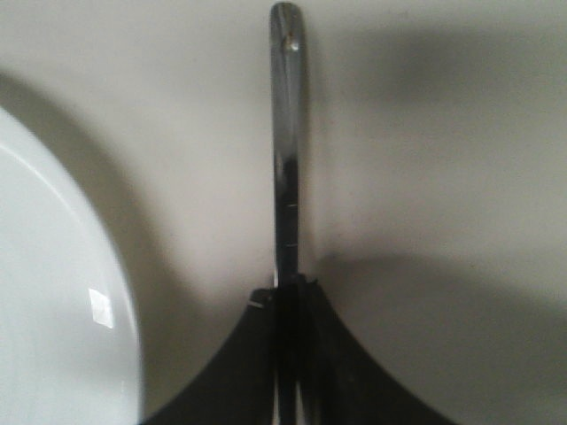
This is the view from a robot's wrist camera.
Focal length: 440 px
The point at (x=68, y=229) is how far from the camera?
[a] 6.4 cm
[b] 11.9 cm
[c] 22.0 cm
Answer: b
Tell me how far it is between the point at (x=452, y=335) and the point at (x=364, y=82).
[a] 12.5 cm
[b] 7.6 cm
[c] 2.8 cm
[d] 4.7 cm
Answer: b
i need the depth for the point at (x=111, y=75)
[a] 12.9 cm
[b] 26.5 cm
[c] 54.2 cm
[d] 6.3 cm
Answer: a
Now find how far the point at (x=111, y=75) is from the point at (x=315, y=337).
[a] 20.7 cm
[b] 4.4 cm
[c] 9.6 cm
[d] 2.0 cm
Answer: c
If you stretched a string from the point at (x=161, y=21) straight to the point at (x=523, y=112), how long would it be?
[a] 15.2 cm
[b] 10.7 cm
[c] 7.5 cm
Answer: b
Quick one: depth of the point at (x=523, y=112)?
[a] 12.4 cm
[b] 21.6 cm
[c] 37.9 cm
[d] 7.1 cm
Answer: a
Looking at this photo, would you say the point at (x=364, y=82) is nearer to the camera than the point at (x=315, y=337)?
[a] Yes
[b] No
Answer: b
the depth at the point at (x=452, y=335)?
[a] 7.9 cm
[b] 12.5 cm
Answer: b
